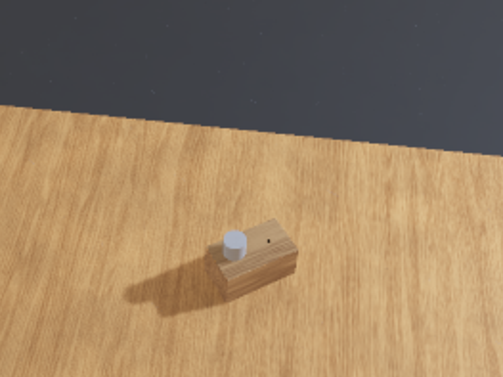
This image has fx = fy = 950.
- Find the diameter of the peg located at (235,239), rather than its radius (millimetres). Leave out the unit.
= 24
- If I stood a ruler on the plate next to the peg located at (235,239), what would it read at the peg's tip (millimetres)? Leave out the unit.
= 20
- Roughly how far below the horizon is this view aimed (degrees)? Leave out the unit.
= 50
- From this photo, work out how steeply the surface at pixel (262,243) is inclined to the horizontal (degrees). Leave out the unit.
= 0
